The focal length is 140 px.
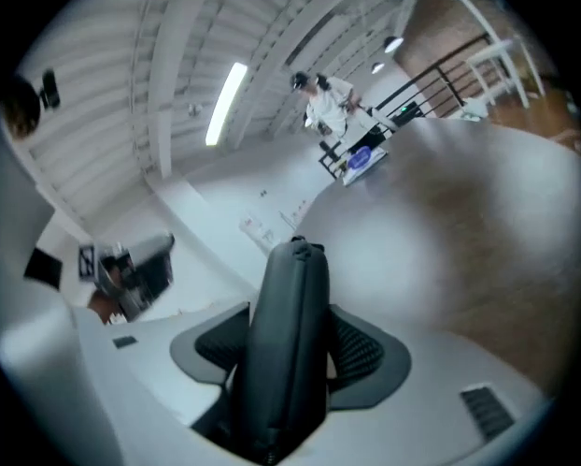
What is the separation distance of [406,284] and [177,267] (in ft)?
8.48

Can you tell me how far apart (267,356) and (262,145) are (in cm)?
472.2

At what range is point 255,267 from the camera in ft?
7.65

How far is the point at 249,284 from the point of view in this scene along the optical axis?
2207 millimetres

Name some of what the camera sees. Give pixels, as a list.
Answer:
- dark oblong glasses case [290,302]

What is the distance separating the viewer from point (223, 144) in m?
2.96

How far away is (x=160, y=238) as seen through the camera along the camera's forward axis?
0.18m

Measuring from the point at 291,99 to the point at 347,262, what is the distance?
501.0 cm

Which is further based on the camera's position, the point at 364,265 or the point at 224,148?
the point at 224,148

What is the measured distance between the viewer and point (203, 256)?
6.900 ft

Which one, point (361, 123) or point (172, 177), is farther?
point (172, 177)

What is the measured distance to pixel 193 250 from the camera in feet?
6.72

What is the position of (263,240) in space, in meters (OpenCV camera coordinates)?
(-0.489, 0.147, 2.555)

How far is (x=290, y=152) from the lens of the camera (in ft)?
14.70

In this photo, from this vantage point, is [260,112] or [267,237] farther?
[260,112]

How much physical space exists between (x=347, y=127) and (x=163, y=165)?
249.7 cm

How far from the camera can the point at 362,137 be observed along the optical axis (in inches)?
40.10

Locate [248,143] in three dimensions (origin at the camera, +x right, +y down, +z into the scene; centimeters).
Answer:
(-118.3, -256.1, 354.2)
